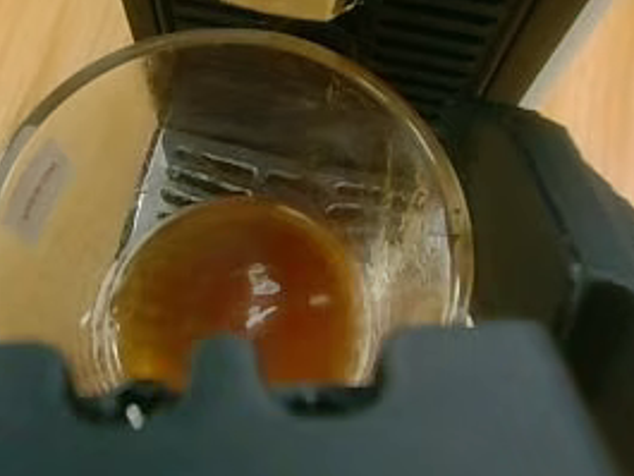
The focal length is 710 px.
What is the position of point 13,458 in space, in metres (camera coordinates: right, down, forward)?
(-0.021, 0.016, 0.049)

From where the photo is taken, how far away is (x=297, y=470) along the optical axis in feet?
0.164

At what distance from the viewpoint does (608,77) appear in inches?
9.61

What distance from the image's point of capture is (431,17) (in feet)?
0.417

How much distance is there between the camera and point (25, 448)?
49 mm

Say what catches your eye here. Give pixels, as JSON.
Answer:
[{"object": "glass", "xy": [51, 199]}]

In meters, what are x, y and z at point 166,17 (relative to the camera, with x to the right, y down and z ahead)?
(-0.031, -0.046, 0.144)

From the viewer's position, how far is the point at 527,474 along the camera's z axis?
0.169ft

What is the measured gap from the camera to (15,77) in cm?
22.9

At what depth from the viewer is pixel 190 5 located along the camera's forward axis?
0.138 meters

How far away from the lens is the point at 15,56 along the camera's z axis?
23.1cm
